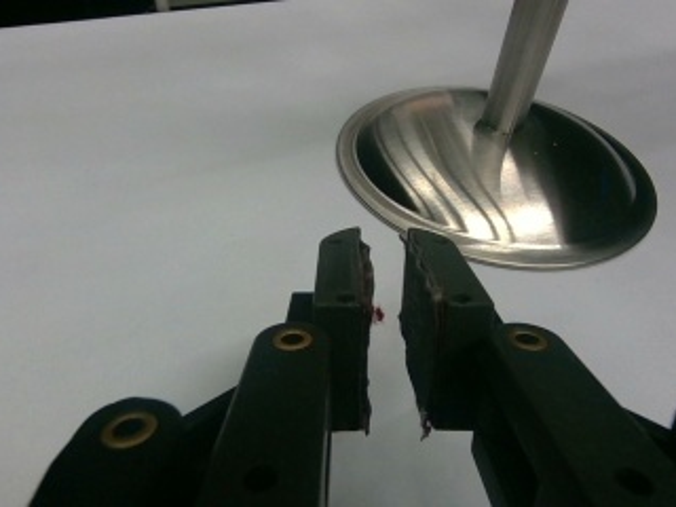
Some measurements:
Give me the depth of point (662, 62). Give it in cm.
32.5 cm

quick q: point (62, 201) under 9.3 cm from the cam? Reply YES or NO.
NO

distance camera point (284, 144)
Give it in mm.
225 mm

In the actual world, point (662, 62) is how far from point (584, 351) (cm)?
29.0 cm

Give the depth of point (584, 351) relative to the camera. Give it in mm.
147 mm

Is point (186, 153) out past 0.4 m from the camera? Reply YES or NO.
NO

